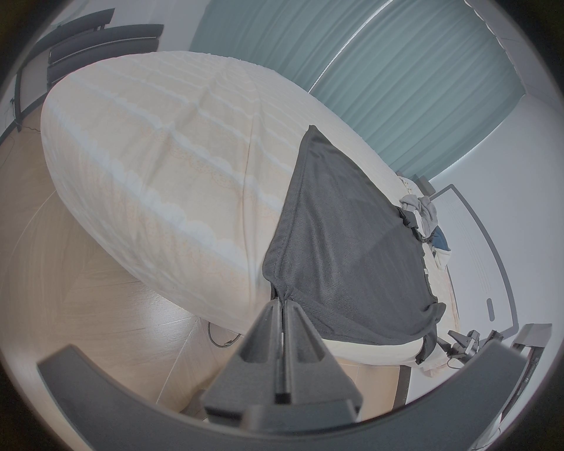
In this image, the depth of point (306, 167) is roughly 24 centimetres.
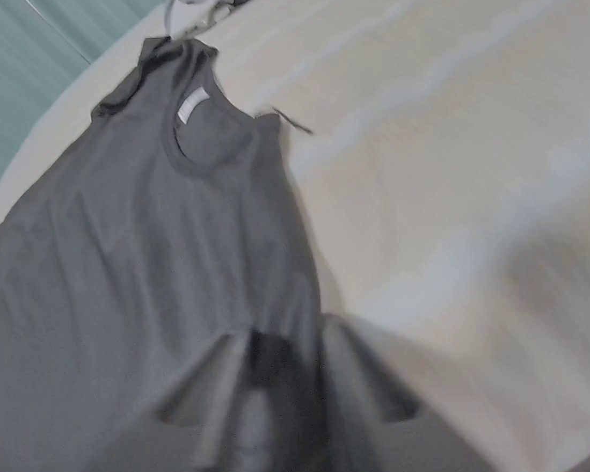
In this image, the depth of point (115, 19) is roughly 103 centimetres.
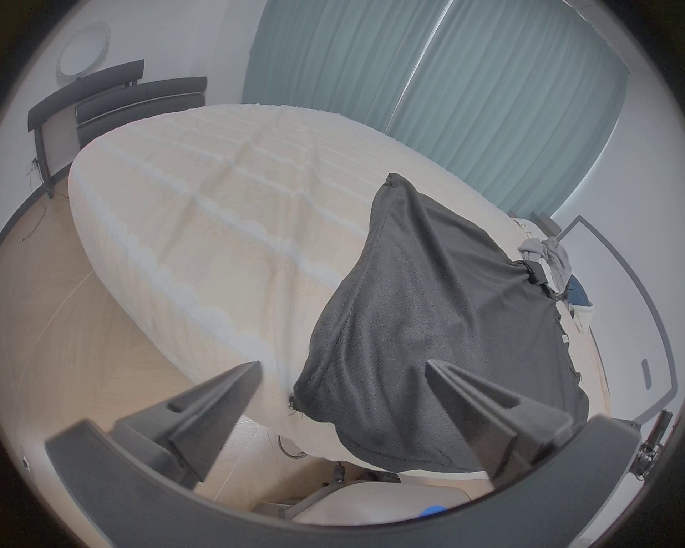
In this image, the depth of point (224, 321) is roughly 10 centimetres.
